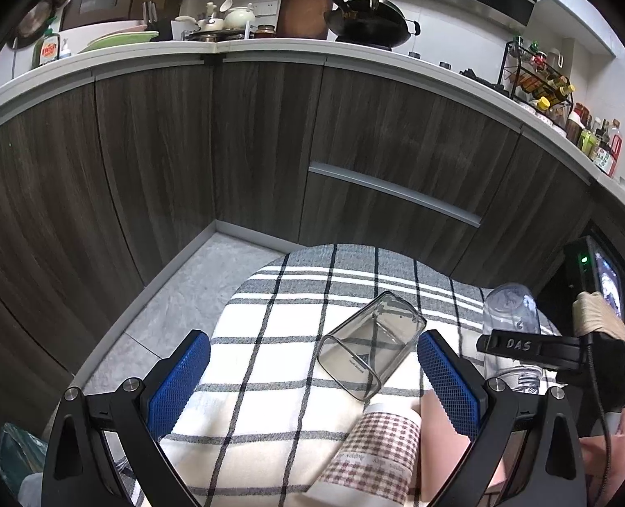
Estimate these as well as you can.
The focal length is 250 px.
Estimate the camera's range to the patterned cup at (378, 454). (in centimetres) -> It's 12.3 cm away.
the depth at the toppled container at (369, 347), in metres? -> Its depth is about 0.251 m.
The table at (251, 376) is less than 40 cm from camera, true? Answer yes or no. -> yes
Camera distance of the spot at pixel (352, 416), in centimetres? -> It's 19.3 cm away.
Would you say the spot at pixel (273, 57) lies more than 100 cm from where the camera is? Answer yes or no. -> no
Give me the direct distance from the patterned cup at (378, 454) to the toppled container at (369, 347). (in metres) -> 0.133 m or so.
